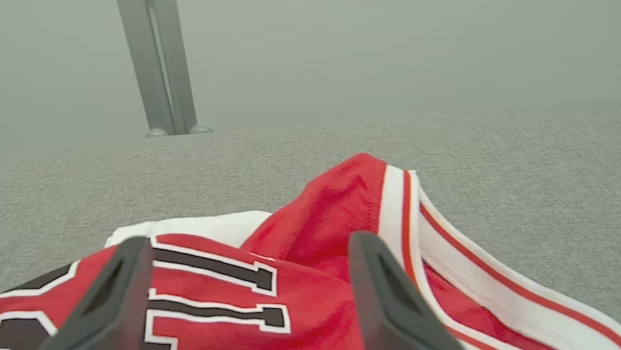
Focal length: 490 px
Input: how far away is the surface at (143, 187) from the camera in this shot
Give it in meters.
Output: ~0.338 m
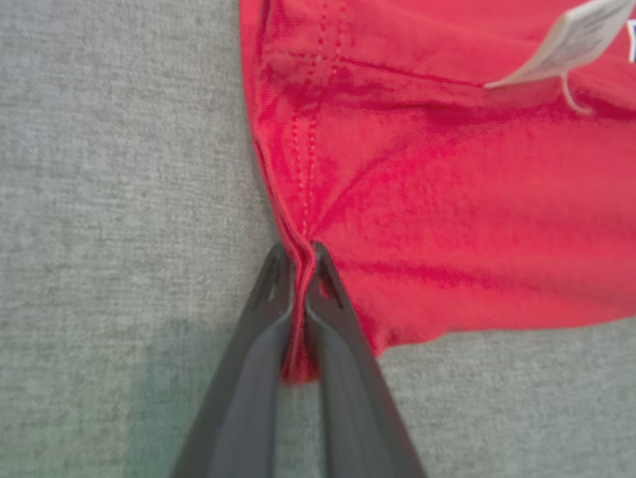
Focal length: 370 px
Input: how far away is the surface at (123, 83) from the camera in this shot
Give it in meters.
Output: ~0.084 m
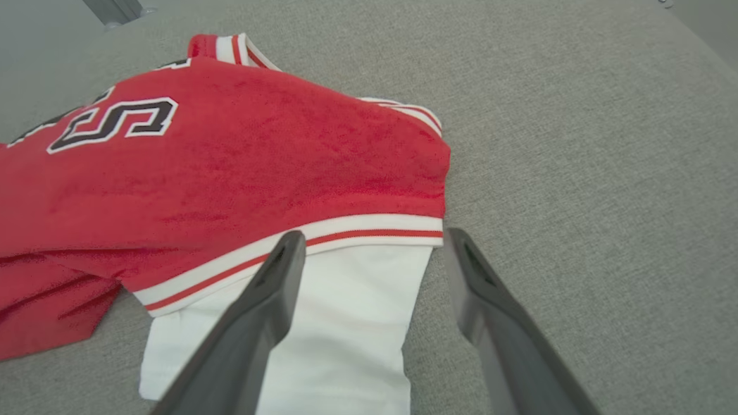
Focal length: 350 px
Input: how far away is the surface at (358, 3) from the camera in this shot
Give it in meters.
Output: ~0.286 m
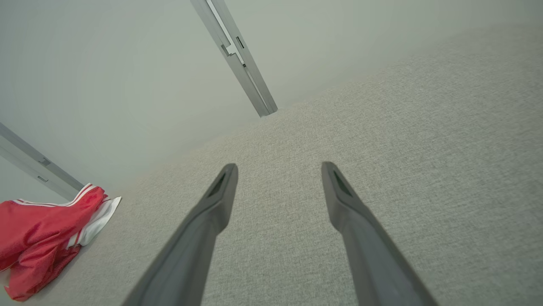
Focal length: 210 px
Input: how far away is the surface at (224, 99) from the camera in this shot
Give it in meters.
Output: ~0.731 m
